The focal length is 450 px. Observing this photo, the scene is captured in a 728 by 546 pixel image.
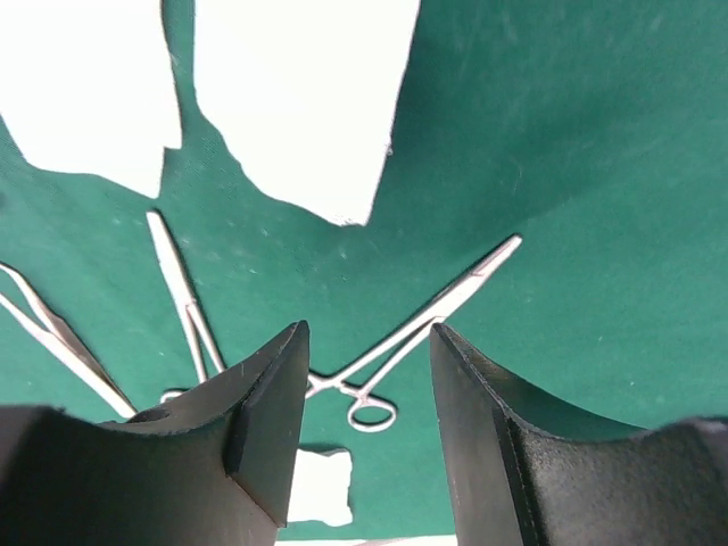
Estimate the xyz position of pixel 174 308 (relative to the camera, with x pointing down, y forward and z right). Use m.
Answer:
(0.012, 0.186, -0.083)

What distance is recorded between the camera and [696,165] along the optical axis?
0.133 metres

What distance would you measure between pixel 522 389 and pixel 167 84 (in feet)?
0.400

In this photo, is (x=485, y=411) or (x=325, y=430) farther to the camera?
(x=325, y=430)

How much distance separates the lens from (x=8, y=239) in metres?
0.169

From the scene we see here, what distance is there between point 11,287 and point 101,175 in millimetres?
86

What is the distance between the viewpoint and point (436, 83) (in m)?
0.121

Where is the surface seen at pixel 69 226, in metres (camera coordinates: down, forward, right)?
(-0.020, 0.163, -0.112)

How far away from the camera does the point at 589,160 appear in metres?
0.134

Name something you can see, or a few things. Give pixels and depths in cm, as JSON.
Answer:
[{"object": "forceps", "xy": [432, 313], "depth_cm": 17.6}]

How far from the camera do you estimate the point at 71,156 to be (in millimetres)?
141

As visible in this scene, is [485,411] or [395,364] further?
[395,364]

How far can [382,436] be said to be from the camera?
25.0 centimetres

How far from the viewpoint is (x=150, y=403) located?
0.245 m

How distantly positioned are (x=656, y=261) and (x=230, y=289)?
16.1cm

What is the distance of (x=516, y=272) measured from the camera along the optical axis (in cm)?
16.5

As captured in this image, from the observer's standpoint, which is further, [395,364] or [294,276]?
[395,364]

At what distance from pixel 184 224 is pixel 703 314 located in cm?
20.1
